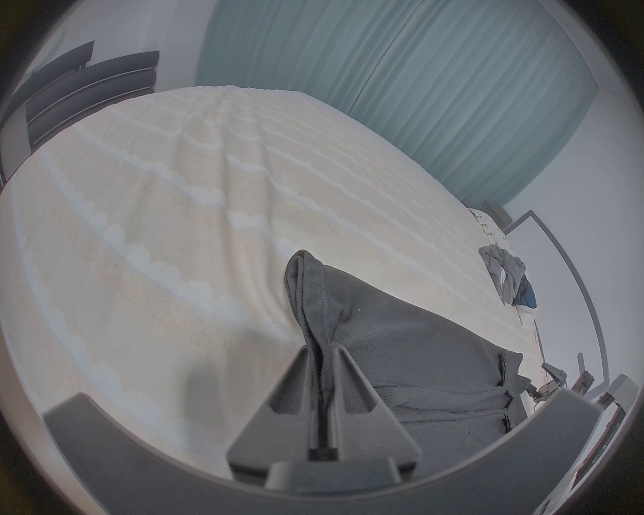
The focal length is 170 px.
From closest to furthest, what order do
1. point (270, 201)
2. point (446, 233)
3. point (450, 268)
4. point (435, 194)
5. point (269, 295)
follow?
point (269, 295) < point (270, 201) < point (450, 268) < point (446, 233) < point (435, 194)

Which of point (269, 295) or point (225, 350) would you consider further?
point (269, 295)

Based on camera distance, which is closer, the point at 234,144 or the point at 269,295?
the point at 269,295

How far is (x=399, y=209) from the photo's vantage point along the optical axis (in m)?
0.31

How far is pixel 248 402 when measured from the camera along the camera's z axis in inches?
2.89

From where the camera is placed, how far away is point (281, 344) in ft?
0.33

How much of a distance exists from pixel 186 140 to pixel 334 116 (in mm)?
732

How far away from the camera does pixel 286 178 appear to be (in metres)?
0.20

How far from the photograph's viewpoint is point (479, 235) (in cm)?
74.0

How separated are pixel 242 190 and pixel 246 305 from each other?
0.12m

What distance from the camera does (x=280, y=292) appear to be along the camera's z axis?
12.1 centimetres

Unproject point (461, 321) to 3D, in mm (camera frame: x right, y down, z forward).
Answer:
(213, 98, 212)

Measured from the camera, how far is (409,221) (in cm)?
30.3

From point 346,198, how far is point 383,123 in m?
1.34

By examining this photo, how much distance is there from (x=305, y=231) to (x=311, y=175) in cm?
11.1

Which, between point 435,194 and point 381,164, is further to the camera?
point 435,194

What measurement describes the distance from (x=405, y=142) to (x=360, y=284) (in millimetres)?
1498

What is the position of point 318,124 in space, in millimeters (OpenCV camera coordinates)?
(-9, -394, 435)

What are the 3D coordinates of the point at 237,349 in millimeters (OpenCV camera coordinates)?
(-48, 53, 87)

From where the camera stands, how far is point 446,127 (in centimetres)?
94.2

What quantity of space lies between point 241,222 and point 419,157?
157.3 centimetres

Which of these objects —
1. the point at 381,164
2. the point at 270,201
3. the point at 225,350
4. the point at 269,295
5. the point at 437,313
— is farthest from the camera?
the point at 381,164

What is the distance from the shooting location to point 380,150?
0.59 metres
